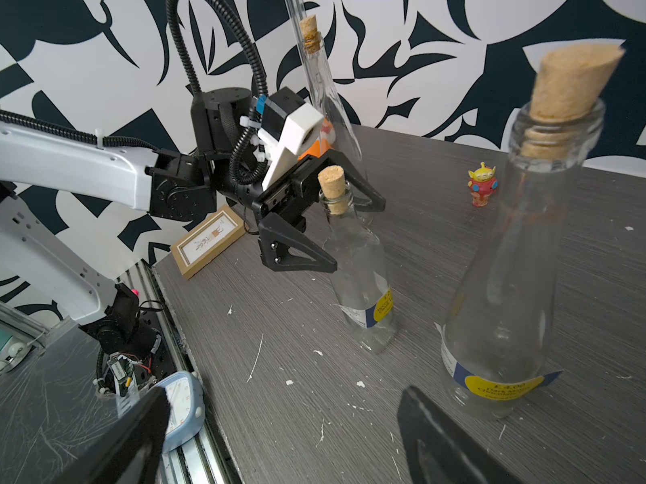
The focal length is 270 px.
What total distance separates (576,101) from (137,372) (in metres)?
0.625

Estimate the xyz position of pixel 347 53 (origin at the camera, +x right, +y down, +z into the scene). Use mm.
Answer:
(59, -474, 748)

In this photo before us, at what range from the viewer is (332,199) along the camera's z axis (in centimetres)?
24.7

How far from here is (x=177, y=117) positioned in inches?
25.31

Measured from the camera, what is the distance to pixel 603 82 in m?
0.109

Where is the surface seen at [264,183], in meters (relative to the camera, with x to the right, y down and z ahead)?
(-0.059, -0.053, 0.261)

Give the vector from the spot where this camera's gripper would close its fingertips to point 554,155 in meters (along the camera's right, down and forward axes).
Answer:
(0.106, -0.084, 0.032)

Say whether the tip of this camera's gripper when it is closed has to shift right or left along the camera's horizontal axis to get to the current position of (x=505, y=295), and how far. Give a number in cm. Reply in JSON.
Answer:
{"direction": "right", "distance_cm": 12.4}

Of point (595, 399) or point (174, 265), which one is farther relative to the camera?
point (174, 265)

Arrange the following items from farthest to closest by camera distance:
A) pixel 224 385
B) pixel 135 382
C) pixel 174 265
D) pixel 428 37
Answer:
pixel 174 265 > pixel 428 37 > pixel 135 382 > pixel 224 385

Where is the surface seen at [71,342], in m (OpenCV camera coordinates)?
(-0.617, 0.230, 0.588)

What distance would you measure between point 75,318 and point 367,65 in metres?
0.817

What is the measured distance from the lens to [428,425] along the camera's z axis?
81mm

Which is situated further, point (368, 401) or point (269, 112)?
point (368, 401)

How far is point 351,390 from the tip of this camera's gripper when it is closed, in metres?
0.315

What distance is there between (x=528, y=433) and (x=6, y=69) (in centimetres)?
92.4

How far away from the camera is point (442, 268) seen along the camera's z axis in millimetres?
457

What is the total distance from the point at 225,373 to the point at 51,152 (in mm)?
368

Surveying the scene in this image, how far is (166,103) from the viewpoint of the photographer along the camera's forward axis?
2.018ft

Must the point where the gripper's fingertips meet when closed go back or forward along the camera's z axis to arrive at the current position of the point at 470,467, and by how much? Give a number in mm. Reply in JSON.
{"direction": "back", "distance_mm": 28}

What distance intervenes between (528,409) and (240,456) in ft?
1.137

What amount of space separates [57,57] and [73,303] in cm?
45.1

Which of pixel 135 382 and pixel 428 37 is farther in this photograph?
pixel 428 37

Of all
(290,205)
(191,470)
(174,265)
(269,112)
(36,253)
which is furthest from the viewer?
(174,265)

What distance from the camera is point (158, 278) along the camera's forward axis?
0.658m

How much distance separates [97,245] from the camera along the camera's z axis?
63.8cm

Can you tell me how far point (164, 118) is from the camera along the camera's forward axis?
0.623 m
